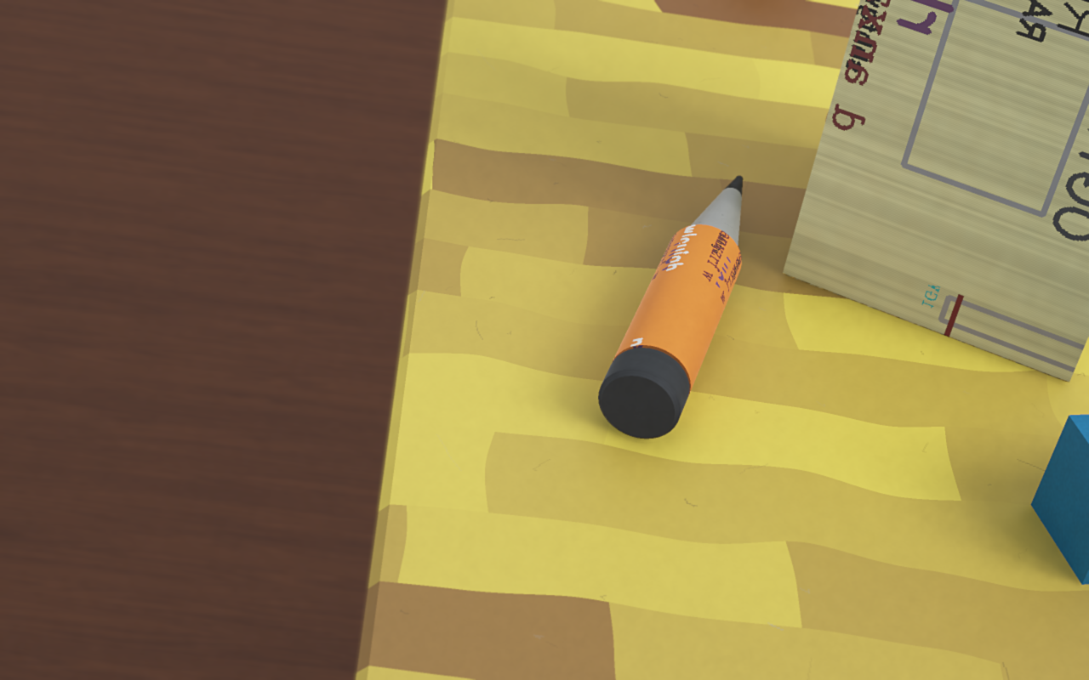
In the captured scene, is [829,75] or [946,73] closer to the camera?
[946,73]

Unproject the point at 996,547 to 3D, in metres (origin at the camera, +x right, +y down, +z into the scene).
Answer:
(0.092, 0.042, 0.368)

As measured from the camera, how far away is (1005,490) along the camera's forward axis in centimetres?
38.3

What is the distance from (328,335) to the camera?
6.014 feet

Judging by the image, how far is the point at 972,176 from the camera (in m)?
0.40

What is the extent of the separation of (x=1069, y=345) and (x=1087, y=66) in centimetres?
6.8

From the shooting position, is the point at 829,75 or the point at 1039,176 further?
the point at 829,75

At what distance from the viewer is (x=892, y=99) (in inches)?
15.74

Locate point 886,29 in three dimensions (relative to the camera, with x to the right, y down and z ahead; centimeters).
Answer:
(7.4, -6.7, 39.2)

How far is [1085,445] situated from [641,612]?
97mm

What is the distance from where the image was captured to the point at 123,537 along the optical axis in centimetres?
156.5

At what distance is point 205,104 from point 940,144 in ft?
6.01

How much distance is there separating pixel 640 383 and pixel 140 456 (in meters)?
1.34

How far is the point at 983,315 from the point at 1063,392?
25mm

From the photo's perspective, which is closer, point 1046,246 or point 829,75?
point 1046,246

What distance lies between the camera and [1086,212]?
1.293 feet

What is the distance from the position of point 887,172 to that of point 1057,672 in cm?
12.3

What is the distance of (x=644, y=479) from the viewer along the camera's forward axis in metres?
0.37

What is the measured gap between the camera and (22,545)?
5.054 ft

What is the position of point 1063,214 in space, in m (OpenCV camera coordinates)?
(0.114, -0.027, 0.396)

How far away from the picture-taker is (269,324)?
6.012 ft
